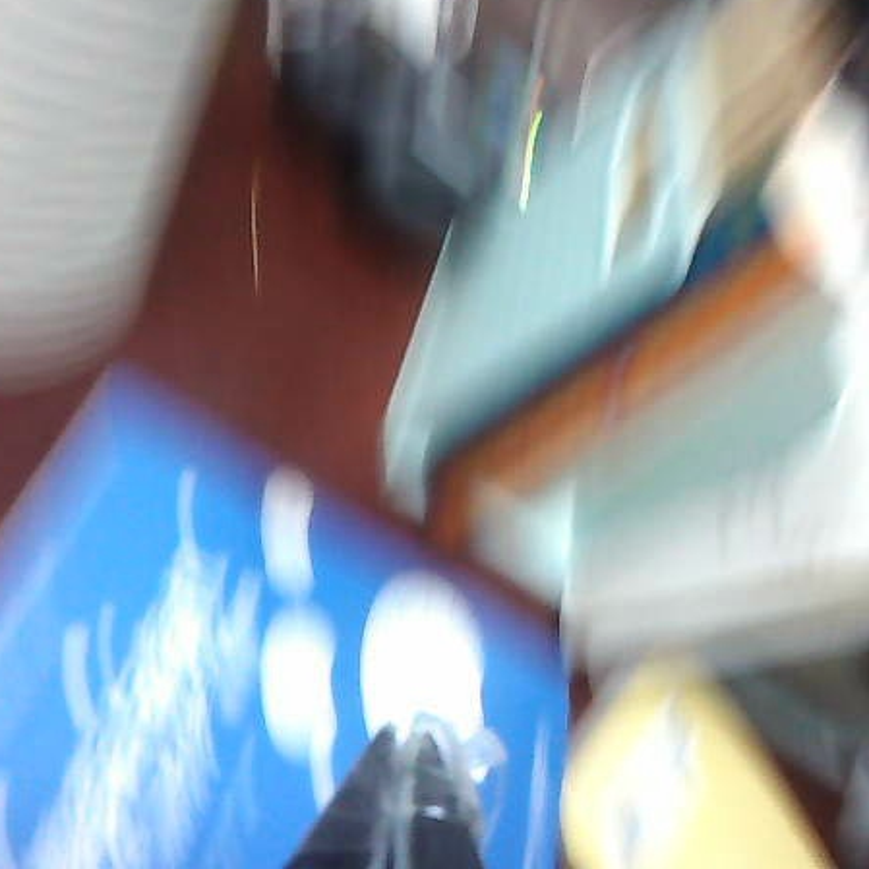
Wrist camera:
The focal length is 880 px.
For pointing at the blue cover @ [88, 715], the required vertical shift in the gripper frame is down.
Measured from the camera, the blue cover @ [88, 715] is 24.2cm away.
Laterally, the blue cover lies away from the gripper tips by 10.0cm left.
